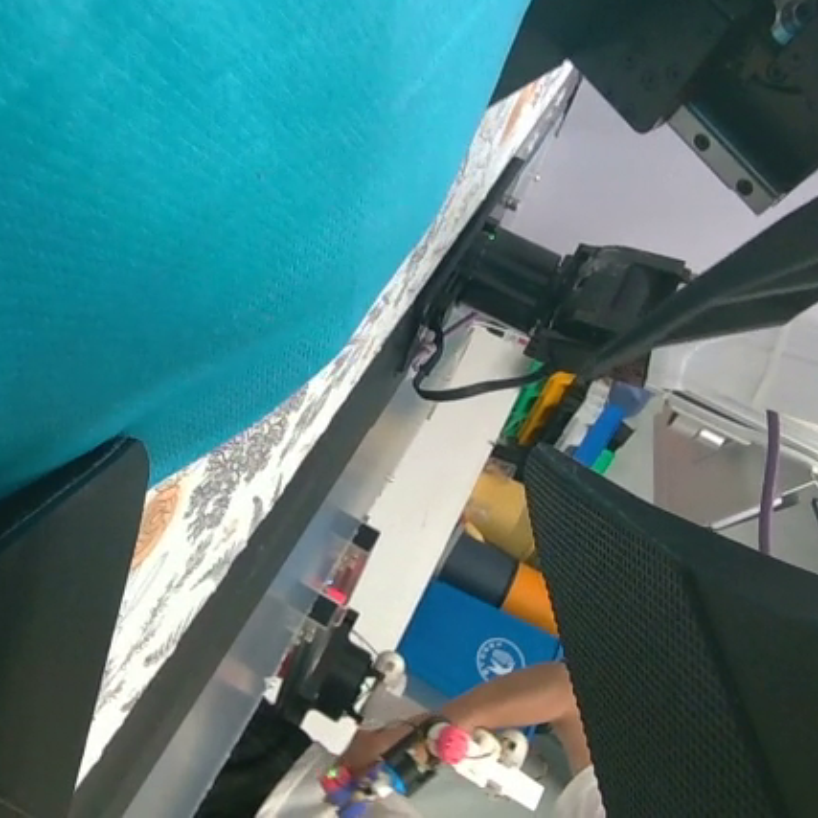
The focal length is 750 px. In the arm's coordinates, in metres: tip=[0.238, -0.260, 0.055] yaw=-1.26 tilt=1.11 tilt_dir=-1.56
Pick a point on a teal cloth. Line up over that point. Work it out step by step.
Teal cloth: pixel (92, 165)
Where the gripper would land: (208, 395)
Error right in the image ~ -0.003 m
Error up in the image ~ 0.077 m
Image right, in the arm's axes = (cos(yaw), sin(yaw)) = (cos(-1.26), sin(-1.26)) = (0.306, -0.952)
Image up, in the arm's axes = (-sin(yaw), cos(yaw)) = (0.952, 0.306)
Move = error right * image right + error up * image up = -0.003 * (0.306, -0.952) + 0.077 * (0.952, 0.306) = (0.072, 0.026) m
New position = tip + move = (0.238, -0.260) + (0.072, 0.026) = (0.310, -0.234) m
Distance to move = sqrt(0.072**2 + 0.026**2) = 0.077 m
Lined up already (within 0.02 m)? 0.077 >= 0.02, so no
